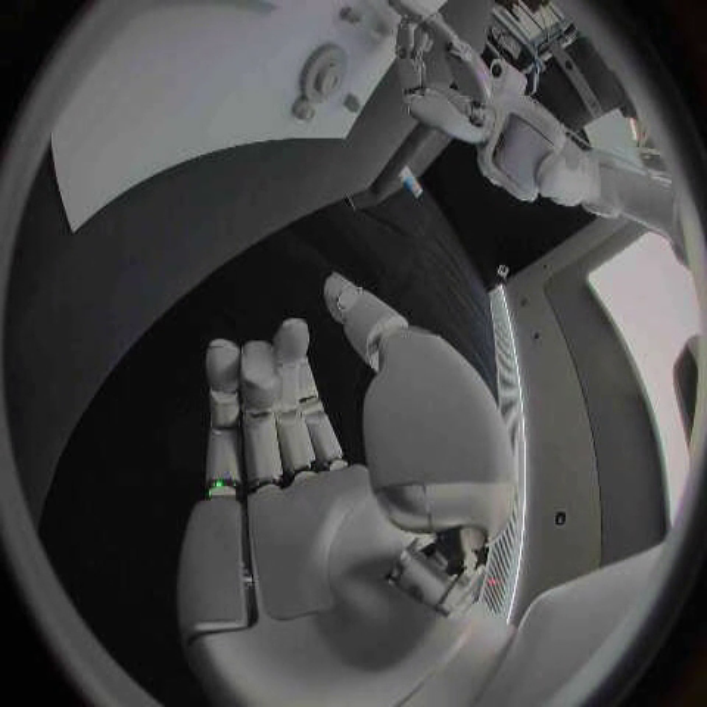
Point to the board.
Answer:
[193, 89]

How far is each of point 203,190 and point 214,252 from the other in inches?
4.44

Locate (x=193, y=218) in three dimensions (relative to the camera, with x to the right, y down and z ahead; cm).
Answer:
(-17.5, -12.2, 16.8)

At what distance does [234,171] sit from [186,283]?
0.153 m

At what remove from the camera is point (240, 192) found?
20.9cm

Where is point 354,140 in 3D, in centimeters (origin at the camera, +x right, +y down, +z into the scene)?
(1.5, -36.1, 33.4)

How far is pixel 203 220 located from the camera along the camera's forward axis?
18.5 centimetres

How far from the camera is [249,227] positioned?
0.293 m

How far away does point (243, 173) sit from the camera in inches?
7.36

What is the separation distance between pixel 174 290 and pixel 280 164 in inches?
8.34

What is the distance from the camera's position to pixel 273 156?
0.207 meters

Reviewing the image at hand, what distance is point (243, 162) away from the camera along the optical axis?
0.569 feet

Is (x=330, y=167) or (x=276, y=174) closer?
(x=276, y=174)

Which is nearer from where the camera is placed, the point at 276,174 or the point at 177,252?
the point at 177,252

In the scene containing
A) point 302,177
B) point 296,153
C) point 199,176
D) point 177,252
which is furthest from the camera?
point 302,177

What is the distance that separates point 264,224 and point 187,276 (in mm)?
162

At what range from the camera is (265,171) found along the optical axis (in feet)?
0.717

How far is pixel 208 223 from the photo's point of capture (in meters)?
0.197
